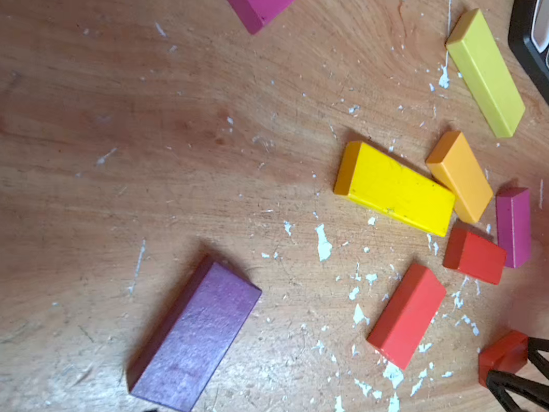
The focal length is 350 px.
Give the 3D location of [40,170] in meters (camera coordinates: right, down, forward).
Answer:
(-0.082, -0.011, 0.143)

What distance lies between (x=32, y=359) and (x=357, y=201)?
0.506 ft

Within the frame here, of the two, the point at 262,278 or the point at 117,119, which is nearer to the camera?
the point at 117,119

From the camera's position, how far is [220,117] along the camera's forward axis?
0.552 ft

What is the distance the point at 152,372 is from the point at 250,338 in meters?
0.049

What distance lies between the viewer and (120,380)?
0.158 meters

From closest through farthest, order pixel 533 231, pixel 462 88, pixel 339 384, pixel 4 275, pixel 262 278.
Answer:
pixel 4 275 → pixel 262 278 → pixel 339 384 → pixel 462 88 → pixel 533 231

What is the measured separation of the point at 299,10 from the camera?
0.595 ft

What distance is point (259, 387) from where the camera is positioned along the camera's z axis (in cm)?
18.6

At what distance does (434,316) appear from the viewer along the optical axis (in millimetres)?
244

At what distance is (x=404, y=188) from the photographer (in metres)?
0.202

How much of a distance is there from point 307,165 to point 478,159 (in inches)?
6.16

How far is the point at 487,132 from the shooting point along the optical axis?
256 mm

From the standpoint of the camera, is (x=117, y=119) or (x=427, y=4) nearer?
(x=117, y=119)

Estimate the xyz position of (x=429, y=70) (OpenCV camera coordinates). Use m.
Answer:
(0.104, -0.084, 0.223)

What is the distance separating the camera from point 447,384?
25.7cm

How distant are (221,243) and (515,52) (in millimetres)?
271
